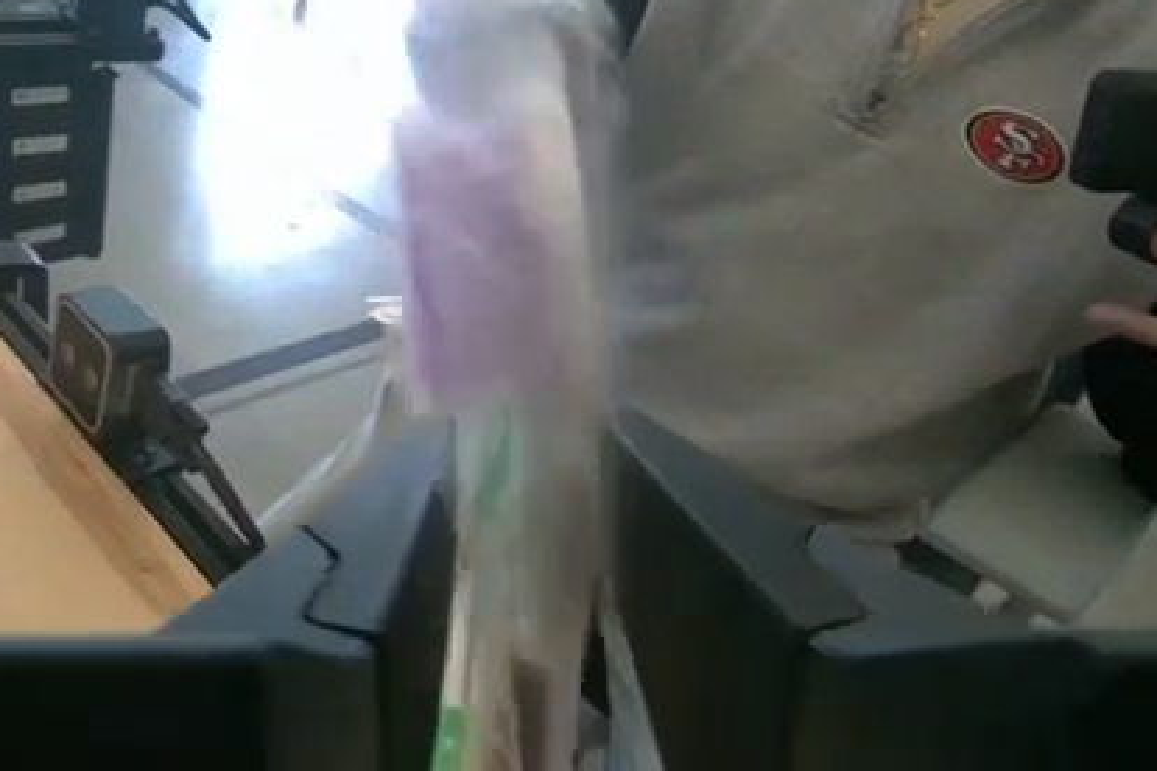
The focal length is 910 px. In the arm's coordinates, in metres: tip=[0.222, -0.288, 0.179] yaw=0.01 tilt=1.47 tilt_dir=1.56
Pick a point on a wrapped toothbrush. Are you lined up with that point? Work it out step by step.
Wrapped toothbrush: at (490, 244)
Where the gripper would land if lowered straight down: (536, 434)
Error right in the image ≈ -0.011 m
Error up in the image ≈ -0.003 m
Image right, in the arm's axes = (cos(yaw), sin(yaw)) = (cos(0.01), sin(0.01)) = (1.000, 0.010)
Image up, in the arm's axes = (-sin(yaw), cos(yaw)) = (-0.010, 1.000)
Move = error right × image right + error up × image up = -0.011 × (1.000, 0.010) + (-0.003) × (-0.010, 1.000) = (-0.011, -0.003) m
New position = tip + move = (0.222, -0.288) + (-0.011, -0.003) = (0.211, -0.291) m
Distance to move = √((-0.011)² + (-0.003)²) = 0.011 m
Lined up (within 0.02 m)? 0.011 < 0.02, so yes
